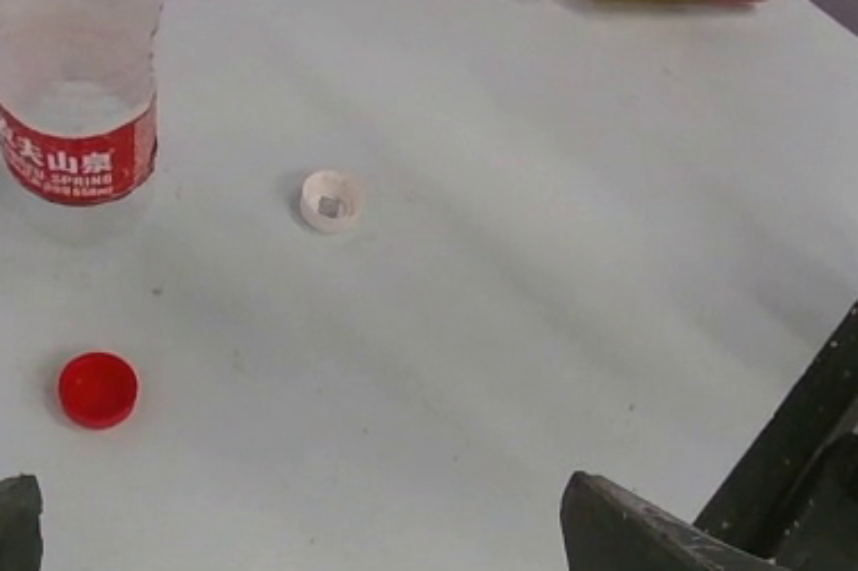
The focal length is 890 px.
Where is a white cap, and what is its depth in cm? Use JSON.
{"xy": [333, 196], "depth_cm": 44.9}
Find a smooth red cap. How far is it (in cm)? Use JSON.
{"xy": [101, 383], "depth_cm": 37.4}
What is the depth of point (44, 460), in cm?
36.0
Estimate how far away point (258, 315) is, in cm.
41.3
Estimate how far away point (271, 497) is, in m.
0.374
